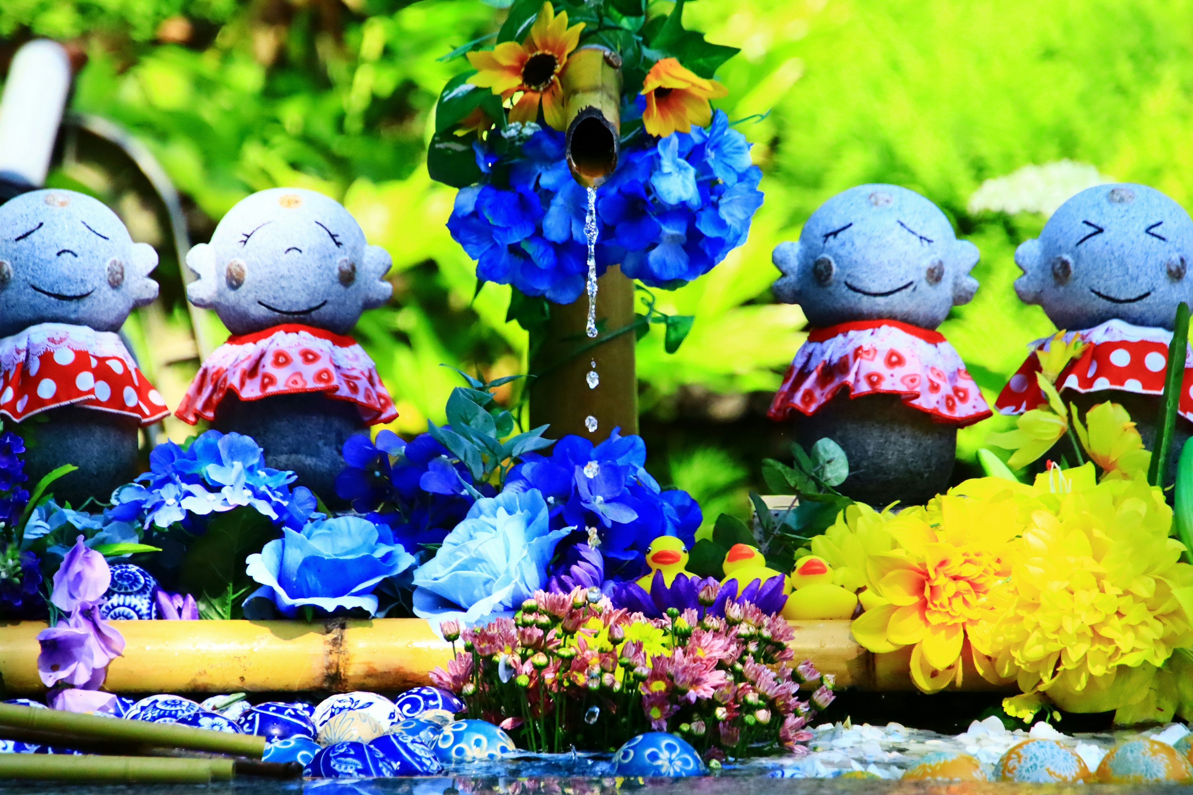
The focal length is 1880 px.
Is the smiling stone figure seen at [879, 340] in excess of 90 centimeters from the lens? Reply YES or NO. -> YES
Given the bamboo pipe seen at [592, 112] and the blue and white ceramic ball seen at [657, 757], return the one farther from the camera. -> the bamboo pipe
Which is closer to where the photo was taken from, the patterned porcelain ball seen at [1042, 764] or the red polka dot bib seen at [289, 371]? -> the patterned porcelain ball
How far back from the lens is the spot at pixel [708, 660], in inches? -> roughly 53.0 inches
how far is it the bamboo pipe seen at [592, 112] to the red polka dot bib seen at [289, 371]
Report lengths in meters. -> roughly 0.522 meters
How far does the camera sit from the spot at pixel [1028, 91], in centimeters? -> roughly 248.9 centimeters
